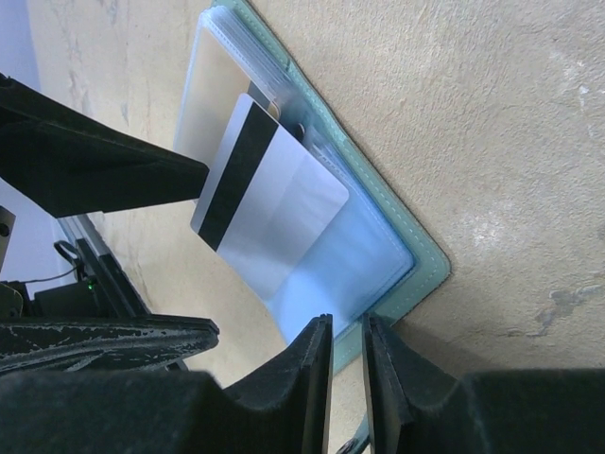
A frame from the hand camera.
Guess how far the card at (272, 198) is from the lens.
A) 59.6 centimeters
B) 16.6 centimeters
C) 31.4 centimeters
B
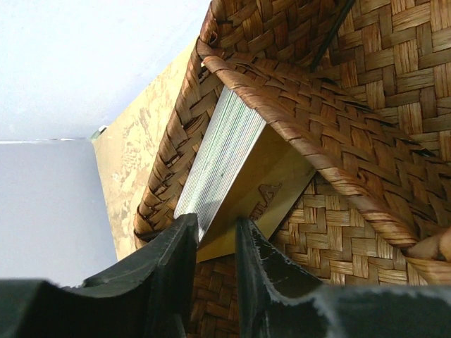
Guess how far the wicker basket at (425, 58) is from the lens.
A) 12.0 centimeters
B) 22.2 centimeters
A
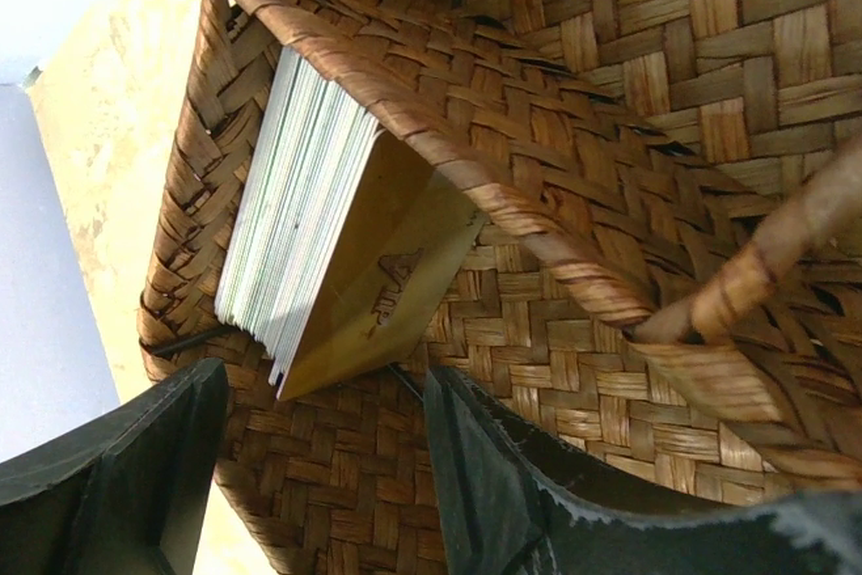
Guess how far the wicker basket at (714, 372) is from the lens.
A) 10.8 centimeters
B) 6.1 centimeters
B
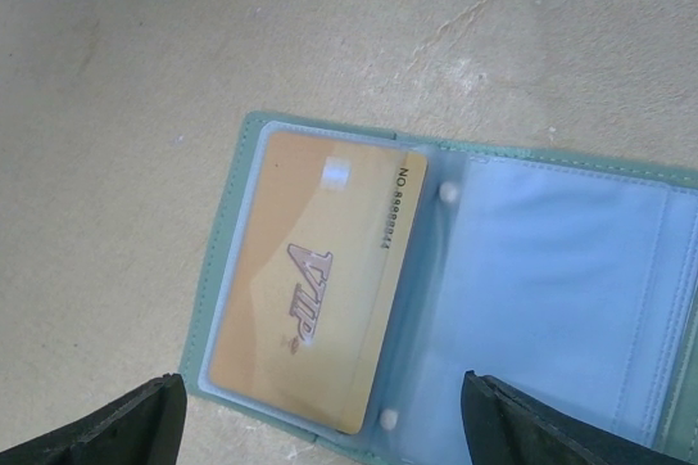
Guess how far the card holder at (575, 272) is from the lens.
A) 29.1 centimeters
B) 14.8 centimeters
B
